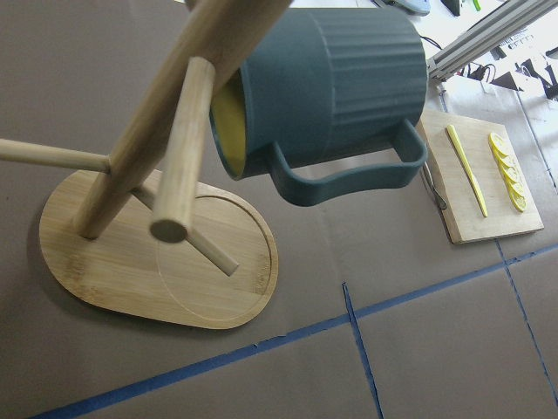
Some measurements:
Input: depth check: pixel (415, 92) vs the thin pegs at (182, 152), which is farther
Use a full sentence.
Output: For pixel (415, 92) versus the thin pegs at (182, 152), the deeper object is pixel (415, 92).
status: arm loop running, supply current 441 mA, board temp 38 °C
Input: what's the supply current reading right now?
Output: the supply current is 441 mA.
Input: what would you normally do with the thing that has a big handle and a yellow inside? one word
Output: drink
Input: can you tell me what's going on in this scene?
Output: a dark blue-grey mug with a yellow inside is up close next to a wooden stand with pegs and a rounded base. the tabletop is brownish grey and has strips of blue tape across it. off to the right there's a light wooden board with some yellow things on it.
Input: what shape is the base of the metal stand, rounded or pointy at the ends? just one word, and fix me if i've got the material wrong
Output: wooden
